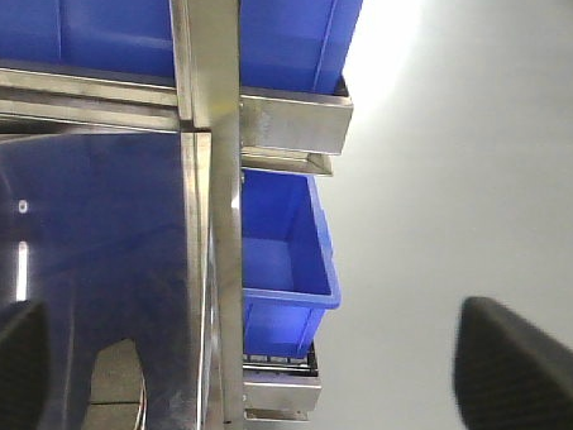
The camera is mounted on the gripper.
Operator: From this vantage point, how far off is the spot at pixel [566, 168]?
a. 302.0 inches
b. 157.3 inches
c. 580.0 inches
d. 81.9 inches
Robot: d
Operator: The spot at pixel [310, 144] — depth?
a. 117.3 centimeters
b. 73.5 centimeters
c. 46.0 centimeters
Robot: b
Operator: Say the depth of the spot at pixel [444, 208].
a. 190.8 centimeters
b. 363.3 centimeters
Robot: a
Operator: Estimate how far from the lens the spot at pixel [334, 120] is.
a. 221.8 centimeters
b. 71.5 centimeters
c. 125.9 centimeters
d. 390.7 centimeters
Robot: b
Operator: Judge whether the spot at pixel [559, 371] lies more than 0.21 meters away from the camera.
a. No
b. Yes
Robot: a
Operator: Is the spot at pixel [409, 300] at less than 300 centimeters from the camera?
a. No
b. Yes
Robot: b
